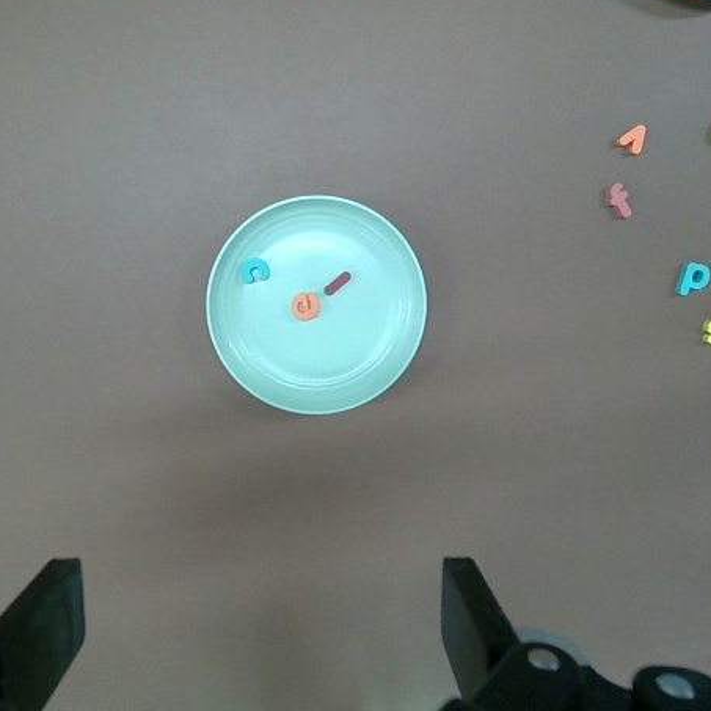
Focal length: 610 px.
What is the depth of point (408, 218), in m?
0.561
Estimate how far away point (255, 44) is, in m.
0.533
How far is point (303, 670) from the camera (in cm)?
62.9
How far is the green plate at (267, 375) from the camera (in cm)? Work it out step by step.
True span ≈ 19.8 cm
Opposite edges: (206, 304), (427, 304)
Apparent span = 427 − 206 = 221 px
Distance from the camera = focal length × true span / apparent span = 610 × 19.8 / 221 = 54.7 cm
